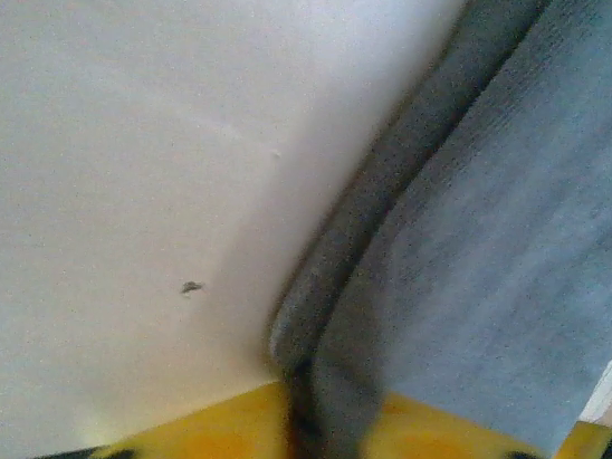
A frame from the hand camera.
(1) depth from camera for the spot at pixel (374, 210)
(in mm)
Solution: Estimated at 79 millimetres.
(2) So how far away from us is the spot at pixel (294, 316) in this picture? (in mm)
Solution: Approximately 79 millimetres.
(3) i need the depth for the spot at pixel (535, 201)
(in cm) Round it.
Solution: About 10 centimetres.
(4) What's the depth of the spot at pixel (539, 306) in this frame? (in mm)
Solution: The camera is 116 millimetres from the spot at pixel (539, 306).
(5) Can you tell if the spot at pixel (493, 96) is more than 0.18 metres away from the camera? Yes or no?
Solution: No.
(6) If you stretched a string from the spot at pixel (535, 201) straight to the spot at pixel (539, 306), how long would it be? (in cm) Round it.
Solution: That's roughly 4 centimetres.
